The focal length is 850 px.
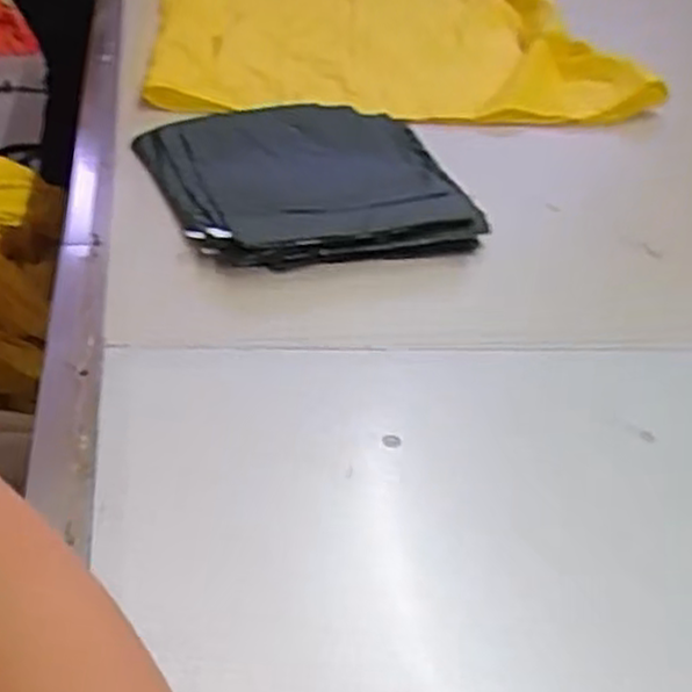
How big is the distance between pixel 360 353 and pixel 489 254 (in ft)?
0.759

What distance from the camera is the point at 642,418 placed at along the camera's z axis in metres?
0.744

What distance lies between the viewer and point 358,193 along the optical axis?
96.6 centimetres

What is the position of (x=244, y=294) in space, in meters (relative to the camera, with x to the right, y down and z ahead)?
(-0.100, -0.051, 0.842)

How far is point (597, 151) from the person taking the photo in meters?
1.246

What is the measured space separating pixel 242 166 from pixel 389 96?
350 mm

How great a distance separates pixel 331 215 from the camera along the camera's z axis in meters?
0.930

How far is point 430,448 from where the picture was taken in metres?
0.702

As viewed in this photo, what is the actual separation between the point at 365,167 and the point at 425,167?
0.248 feet

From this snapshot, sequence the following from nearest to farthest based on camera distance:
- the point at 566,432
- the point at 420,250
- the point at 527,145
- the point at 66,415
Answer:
1. the point at 66,415
2. the point at 566,432
3. the point at 420,250
4. the point at 527,145

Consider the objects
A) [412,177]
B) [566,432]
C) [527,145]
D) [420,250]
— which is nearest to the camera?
[566,432]

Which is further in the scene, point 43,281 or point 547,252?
point 43,281

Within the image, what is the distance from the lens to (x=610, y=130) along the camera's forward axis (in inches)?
48.76

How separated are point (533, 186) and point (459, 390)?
24.38 inches

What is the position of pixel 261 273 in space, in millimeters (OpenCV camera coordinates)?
(-85, -72, 856)

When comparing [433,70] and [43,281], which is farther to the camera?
[43,281]

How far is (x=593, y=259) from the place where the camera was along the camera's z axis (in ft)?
3.139

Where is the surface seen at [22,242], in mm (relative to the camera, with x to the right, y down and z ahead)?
(-581, -188, 1500)

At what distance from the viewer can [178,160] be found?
3.453 ft

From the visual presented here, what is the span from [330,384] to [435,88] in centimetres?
67.5

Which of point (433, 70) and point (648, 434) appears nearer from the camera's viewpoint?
point (648, 434)

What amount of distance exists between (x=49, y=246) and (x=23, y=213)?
18.3cm

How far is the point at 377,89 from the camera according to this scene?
1282 millimetres
